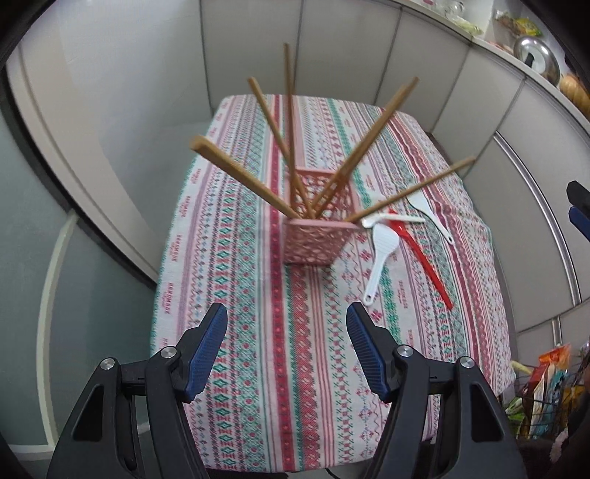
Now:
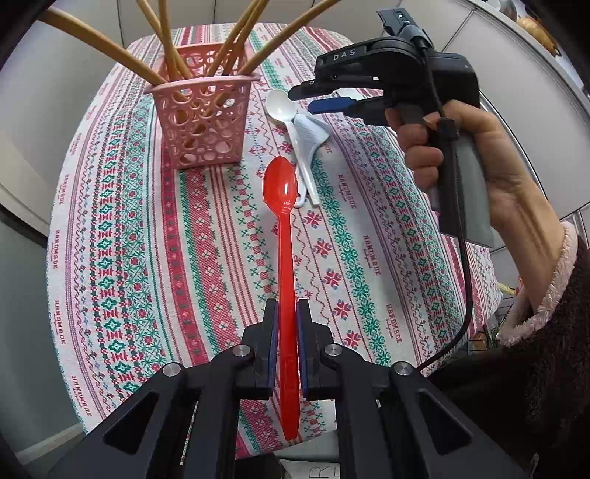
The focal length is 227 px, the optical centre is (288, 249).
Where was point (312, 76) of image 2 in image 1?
[387, 179]
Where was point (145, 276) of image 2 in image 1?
[254, 339]
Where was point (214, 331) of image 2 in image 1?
[298, 384]
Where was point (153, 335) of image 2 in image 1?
[252, 380]
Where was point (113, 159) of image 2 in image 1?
[227, 237]
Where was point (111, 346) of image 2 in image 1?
[214, 382]
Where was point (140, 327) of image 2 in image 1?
[243, 373]
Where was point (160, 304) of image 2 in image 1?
[262, 361]
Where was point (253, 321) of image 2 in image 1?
[325, 381]
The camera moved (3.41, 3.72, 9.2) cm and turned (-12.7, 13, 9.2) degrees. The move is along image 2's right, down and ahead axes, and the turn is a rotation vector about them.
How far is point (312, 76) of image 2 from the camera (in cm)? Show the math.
In image 1: (387, 179)
Lens distortion: too large to triangulate
Depth ≈ 30.1 cm
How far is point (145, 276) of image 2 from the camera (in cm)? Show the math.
In image 1: (254, 339)
Lens distortion: too large to triangulate
Depth ≈ 16.0 cm
